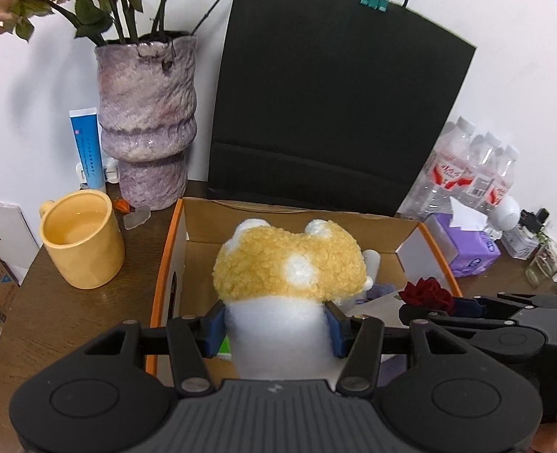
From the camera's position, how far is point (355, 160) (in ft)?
1.000

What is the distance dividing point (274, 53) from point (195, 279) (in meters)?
0.260

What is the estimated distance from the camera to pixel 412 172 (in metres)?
0.310

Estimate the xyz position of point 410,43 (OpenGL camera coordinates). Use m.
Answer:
(0.133, 0.187, -0.206)

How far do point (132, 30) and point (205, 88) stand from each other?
6.37 inches

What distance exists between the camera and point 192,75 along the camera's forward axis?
28.0 centimetres

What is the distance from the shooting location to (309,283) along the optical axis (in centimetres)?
13.1

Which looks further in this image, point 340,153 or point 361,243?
point 361,243

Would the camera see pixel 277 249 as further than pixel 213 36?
No

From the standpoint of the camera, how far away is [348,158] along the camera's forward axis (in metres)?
0.303

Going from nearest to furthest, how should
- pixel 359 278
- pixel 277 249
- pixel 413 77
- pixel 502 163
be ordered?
pixel 277 249
pixel 359 278
pixel 413 77
pixel 502 163

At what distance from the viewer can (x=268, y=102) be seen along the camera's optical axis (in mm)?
261

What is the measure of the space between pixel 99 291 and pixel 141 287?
0.055 meters

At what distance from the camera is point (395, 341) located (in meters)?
0.092

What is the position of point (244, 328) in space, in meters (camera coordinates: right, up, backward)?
(-0.015, -0.046, -0.118)

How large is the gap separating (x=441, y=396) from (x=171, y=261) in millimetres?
241

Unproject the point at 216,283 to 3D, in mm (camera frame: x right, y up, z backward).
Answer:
(-32, -30, -137)

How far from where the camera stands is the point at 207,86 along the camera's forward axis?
34.8 cm

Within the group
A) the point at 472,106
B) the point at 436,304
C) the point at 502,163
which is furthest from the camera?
the point at 502,163

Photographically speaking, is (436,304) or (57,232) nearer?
(436,304)

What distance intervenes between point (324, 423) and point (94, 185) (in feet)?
1.440

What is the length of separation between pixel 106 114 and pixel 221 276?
0.861 ft

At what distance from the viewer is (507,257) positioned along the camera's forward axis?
496 mm
